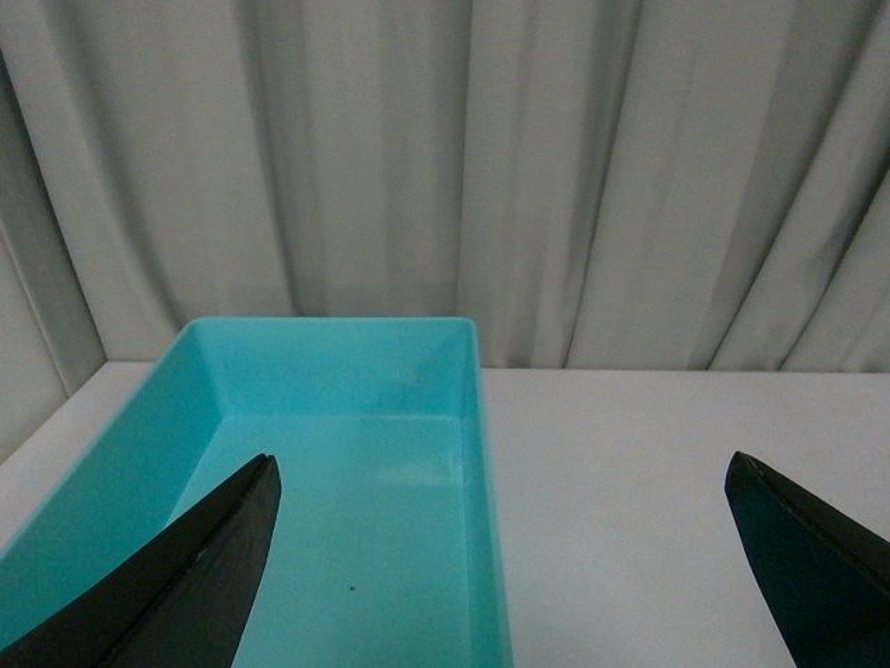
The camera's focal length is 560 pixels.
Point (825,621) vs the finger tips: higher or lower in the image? Lower.
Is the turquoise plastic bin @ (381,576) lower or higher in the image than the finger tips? Lower.
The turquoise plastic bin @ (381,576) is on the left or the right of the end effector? Left.
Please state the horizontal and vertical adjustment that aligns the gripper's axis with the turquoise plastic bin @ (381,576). Left 50 mm and down 249 mm.
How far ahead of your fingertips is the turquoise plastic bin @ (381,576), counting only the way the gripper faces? 163 mm.
